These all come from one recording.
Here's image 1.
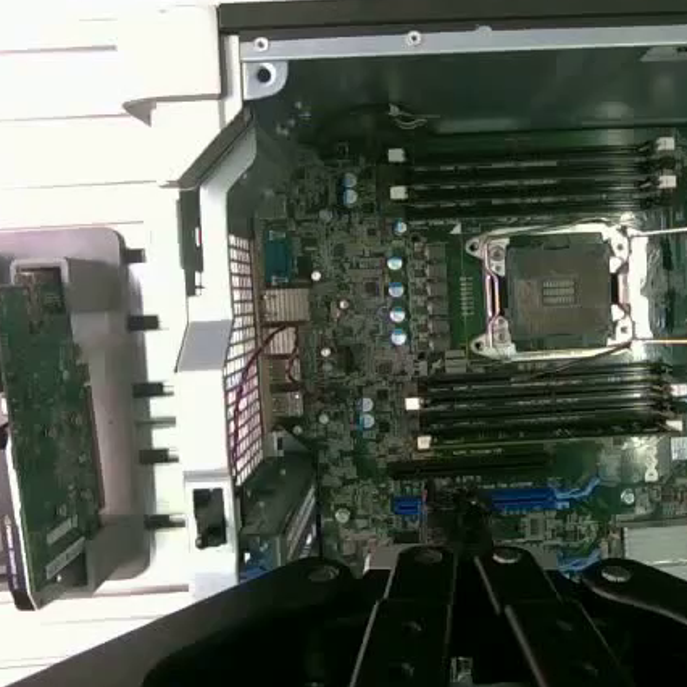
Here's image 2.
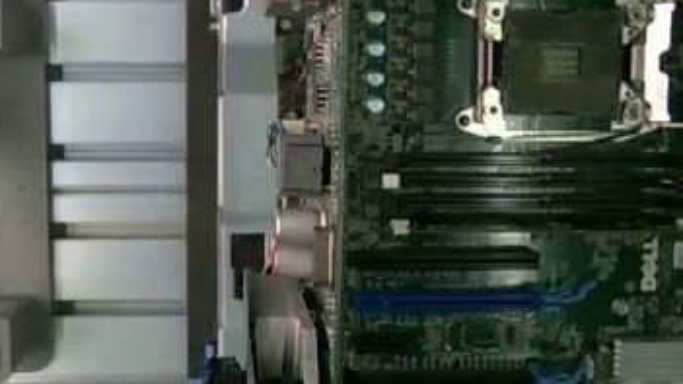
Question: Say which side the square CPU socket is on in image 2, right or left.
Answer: right

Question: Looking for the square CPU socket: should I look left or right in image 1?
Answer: right

